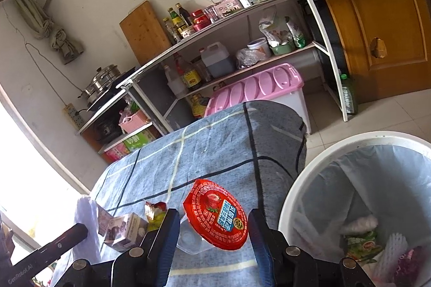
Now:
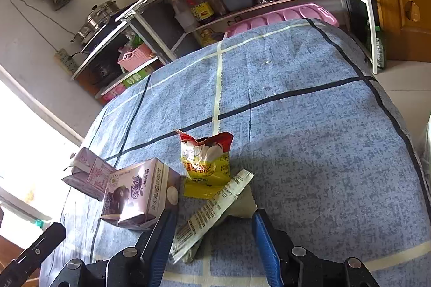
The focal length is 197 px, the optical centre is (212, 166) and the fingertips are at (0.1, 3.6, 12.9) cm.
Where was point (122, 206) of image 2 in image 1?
[115, 236]
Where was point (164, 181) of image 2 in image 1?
[137, 224]
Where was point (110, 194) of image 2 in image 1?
[109, 230]
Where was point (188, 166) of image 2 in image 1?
[148, 217]
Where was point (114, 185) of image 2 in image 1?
[112, 225]
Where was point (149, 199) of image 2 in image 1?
[127, 233]
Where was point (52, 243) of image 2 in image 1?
[73, 241]
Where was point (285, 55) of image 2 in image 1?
[216, 145]
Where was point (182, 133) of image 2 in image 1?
[146, 201]
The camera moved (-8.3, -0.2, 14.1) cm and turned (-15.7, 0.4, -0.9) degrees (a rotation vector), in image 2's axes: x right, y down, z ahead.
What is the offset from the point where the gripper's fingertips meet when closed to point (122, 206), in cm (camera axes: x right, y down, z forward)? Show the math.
Same point in image 1: (115, 236)
Lens distortion: too large to triangulate
Depth ≈ 15.8 cm
Right of the camera ≈ -8.0 cm
Down from the camera ≈ 3.6 cm
From the fingertips = (right, down, depth) − fingertips = (-8.0, 3.6, 15.8) − (0.1, 3.6, 12.9) = (-8.1, 0.0, 2.9) cm
If I closed now, would that point be between the fingertips? no
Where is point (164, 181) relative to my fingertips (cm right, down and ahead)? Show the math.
Same point in image 1: (137, 224)
Lens distortion: too large to triangulate
Depth ≈ 15.8 cm
Right of the camera ≈ -4.0 cm
Down from the camera ≈ 1.3 cm
From the fingertips = (right, down, depth) − fingertips = (-4.0, 1.3, 15.8) − (0.1, 3.6, 12.9) = (-4.1, -2.3, 2.9) cm
If I closed now, would that point be between the fingertips? no
